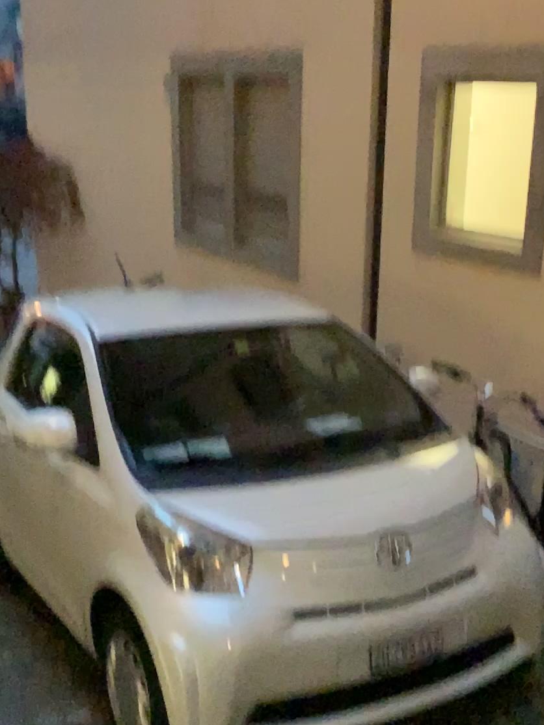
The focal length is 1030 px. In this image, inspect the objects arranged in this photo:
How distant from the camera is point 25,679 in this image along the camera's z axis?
418 centimetres

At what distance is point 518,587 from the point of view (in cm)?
387

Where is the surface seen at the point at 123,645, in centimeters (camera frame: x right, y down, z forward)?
(-52, 99, 358)

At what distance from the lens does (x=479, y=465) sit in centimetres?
413

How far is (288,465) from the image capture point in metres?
3.87

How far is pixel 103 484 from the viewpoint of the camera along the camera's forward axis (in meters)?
3.61

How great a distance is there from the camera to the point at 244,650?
10.8 ft

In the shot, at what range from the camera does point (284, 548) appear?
3.41 meters

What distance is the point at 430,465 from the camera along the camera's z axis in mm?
3908

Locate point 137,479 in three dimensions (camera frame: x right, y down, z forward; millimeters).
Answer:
(-479, 420, 3705)

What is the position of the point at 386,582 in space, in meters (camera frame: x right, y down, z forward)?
(0.39, 0.75, 3.48)

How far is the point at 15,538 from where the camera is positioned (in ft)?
14.6
